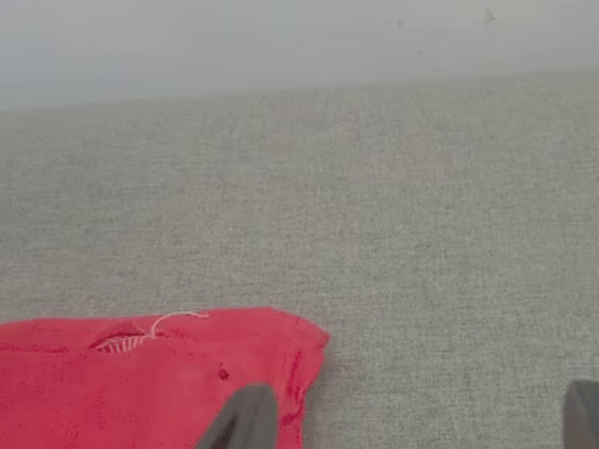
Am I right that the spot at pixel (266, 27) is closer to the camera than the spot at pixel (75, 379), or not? no
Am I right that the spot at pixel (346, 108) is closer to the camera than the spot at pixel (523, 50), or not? yes
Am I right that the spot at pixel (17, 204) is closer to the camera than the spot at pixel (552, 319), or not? no
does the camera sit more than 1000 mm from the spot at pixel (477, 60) no
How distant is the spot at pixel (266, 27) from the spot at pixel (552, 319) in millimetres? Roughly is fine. 377 mm
